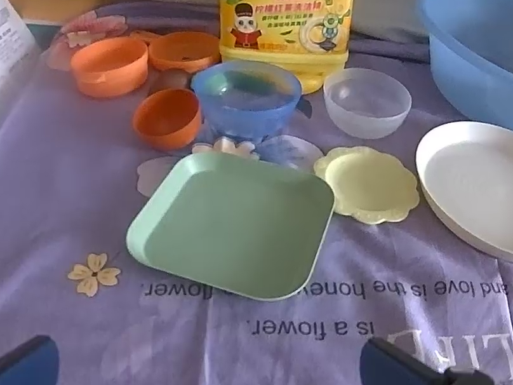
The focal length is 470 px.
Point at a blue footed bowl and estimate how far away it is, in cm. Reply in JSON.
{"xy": [245, 97], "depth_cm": 50.4}
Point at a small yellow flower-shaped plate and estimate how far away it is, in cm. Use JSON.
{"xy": [367, 183], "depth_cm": 40.8}
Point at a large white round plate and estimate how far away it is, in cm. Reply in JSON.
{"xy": [501, 190], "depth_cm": 39.8}
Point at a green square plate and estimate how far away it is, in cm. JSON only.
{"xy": [234, 224], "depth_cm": 38.3}
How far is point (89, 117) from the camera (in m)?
0.50
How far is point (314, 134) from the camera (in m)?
0.46
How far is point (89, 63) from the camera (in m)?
0.55
